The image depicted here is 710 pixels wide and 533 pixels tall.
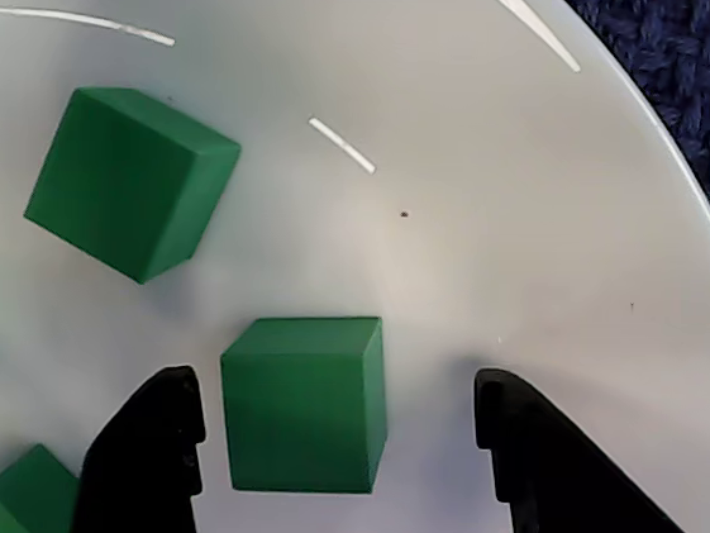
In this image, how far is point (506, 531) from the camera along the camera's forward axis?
111 mm

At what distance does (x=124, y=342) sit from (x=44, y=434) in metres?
0.03

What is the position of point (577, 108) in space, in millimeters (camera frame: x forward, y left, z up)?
(101, -34, 24)

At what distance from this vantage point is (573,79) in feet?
0.33

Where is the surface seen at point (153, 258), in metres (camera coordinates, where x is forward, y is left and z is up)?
(0.095, 0.029, 0.001)

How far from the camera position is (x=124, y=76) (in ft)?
0.36

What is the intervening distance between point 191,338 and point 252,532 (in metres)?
0.04

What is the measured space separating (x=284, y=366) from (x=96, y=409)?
51 mm

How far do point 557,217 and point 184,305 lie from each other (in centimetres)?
6.3

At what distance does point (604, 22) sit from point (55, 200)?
0.289 feet

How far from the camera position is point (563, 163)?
0.10 meters

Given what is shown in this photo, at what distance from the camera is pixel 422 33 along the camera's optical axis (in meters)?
0.10

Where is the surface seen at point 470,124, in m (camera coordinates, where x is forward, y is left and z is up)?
(0.103, -0.017, 0.022)

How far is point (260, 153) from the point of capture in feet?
0.36

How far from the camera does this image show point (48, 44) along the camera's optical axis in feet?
0.36

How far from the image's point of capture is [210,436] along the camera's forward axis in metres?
0.12

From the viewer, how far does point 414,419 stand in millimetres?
111

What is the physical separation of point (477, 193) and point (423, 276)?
1.6cm
